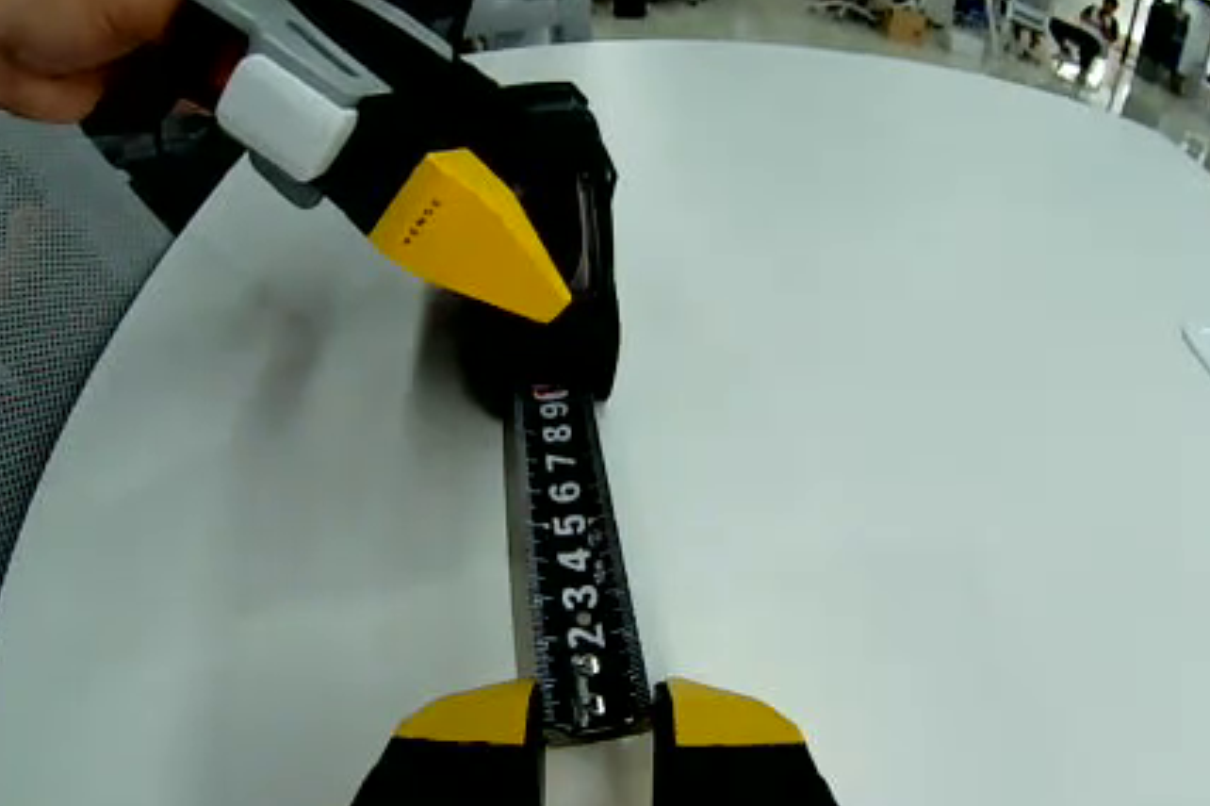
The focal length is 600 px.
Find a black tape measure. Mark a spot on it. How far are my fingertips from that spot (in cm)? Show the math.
Where the fingertips would meet: pixel (617, 661), depth ≈ 12.5 cm
Black tape measure: pixel (566, 530), depth ≈ 14.0 cm
Ahead = object depth - fingertip depth = 14.0 - 12.5 = 1.5 cm
Right of the fingertips ≈ -1.2 cm
Down from the fingertips ≈ -2.8 cm
Total distance = √(ahead² + right² + down²) = √(1.5² + (-1.2)² + (-2.8)²) = 3.4 cm
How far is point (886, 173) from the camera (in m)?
0.314
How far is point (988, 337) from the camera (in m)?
0.215
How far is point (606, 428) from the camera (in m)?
0.187
